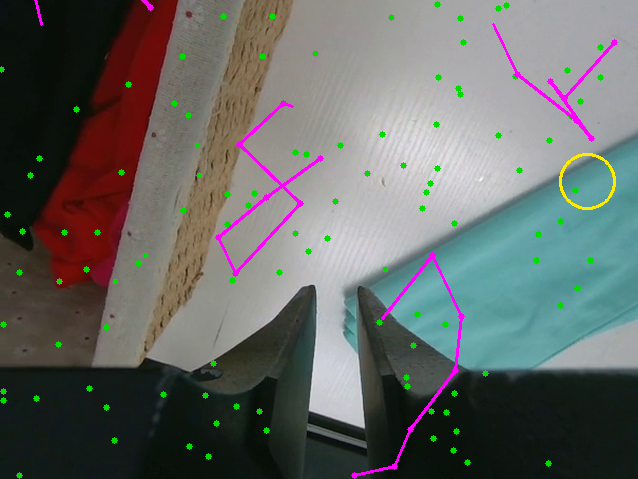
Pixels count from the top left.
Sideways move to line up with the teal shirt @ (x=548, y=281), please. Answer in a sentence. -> The TCP must translate sideways to align with the teal shirt @ (x=548, y=281), by 198 mm right.
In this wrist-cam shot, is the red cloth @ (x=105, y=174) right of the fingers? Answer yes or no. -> No.
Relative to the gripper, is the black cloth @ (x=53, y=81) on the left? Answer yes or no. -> Yes.
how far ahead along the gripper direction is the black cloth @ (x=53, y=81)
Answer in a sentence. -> Moving straight along its axis, the tool tip reaches the level of the black cloth @ (x=53, y=81) after 156 mm.
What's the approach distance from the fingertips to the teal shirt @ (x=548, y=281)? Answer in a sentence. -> The along-axis distance from the fingertips to the teal shirt @ (x=548, y=281) works out to 137 mm.
